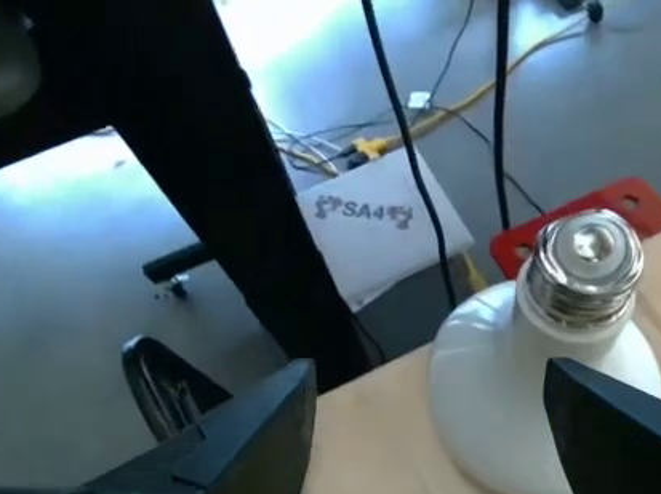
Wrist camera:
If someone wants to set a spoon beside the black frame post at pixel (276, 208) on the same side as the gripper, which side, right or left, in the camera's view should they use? right
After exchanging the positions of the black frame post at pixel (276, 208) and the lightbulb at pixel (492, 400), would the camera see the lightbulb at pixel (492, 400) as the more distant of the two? yes
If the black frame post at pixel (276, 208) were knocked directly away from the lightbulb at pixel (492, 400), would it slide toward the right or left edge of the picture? left
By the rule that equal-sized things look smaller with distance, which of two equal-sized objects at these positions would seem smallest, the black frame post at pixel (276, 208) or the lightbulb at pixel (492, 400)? the black frame post
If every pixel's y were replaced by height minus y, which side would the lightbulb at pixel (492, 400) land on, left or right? right
